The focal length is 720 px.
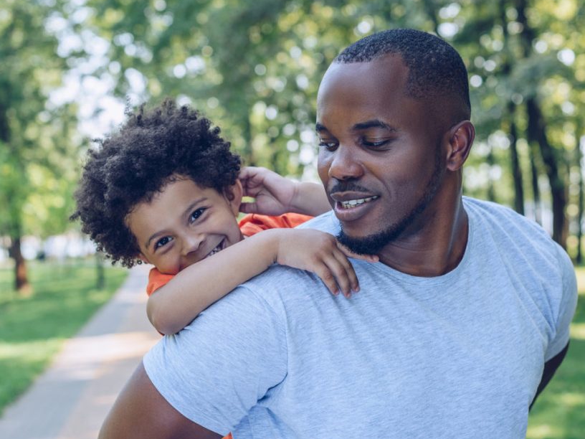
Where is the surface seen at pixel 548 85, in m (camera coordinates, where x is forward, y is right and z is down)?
(11.41, 4.01, -2.11)

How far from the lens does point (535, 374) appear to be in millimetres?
1818

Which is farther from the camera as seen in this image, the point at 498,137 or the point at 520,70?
the point at 498,137

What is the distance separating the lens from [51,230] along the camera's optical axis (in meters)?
31.5

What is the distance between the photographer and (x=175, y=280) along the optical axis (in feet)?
6.47

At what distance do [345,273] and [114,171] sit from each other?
2.90 ft

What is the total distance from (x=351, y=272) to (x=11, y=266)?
4683 centimetres

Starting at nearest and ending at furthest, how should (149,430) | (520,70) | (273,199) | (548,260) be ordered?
(149,430) → (548,260) → (273,199) → (520,70)

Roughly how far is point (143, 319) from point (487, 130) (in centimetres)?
812

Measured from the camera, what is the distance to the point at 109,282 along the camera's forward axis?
2795cm

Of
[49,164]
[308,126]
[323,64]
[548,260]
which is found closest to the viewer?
[548,260]

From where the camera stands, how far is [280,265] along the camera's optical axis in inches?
68.8

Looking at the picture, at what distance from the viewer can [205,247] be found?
7.62ft

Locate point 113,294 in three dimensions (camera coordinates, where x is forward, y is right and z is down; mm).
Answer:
(22663, -5614, 2351)

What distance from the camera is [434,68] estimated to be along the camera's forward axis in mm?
1752

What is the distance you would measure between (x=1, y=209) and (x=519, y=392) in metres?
22.0

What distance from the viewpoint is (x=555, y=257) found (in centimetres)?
203

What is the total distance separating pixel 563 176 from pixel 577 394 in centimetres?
1684

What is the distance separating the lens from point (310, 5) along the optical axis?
12905mm

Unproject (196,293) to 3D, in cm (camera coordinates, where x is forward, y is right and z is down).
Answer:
(174, -23, 18)

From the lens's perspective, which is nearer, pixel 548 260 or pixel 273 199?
pixel 548 260

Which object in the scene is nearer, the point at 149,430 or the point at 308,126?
the point at 149,430

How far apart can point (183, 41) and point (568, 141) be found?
16746mm
